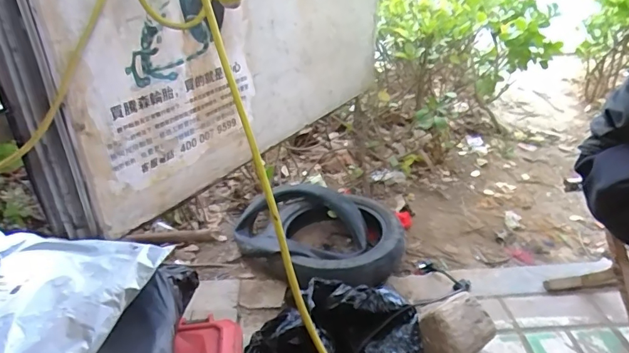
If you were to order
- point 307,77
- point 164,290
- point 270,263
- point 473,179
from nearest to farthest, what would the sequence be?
1. point 164,290
2. point 307,77
3. point 270,263
4. point 473,179

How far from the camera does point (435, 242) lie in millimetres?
1222

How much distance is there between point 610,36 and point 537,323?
1304 millimetres

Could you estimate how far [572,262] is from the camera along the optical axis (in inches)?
45.04

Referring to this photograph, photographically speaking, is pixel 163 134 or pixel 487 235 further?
pixel 487 235

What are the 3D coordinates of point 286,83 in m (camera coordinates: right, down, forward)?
(-0.057, -0.192, 0.929)

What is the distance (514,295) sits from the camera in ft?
3.352

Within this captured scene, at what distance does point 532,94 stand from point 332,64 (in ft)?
4.639

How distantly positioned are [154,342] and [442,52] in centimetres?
114.5

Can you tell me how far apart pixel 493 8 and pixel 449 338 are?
1.199 m

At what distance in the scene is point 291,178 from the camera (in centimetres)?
148.1

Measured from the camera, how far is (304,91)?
3.238 feet

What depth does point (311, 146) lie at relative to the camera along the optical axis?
1.575m

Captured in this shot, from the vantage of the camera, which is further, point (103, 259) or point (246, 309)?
point (246, 309)

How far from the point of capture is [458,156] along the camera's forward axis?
1.575 metres

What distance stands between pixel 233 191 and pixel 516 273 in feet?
2.667

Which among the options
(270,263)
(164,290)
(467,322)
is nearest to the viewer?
(164,290)

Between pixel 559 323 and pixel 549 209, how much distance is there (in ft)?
1.597

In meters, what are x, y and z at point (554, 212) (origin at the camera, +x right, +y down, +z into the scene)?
(0.709, 0.107, 1.336)

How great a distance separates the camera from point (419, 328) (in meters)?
0.836

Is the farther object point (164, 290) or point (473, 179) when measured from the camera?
point (473, 179)

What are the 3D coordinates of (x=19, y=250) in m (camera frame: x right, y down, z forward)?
(-0.401, 0.101, 0.613)

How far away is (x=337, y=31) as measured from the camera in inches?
42.71
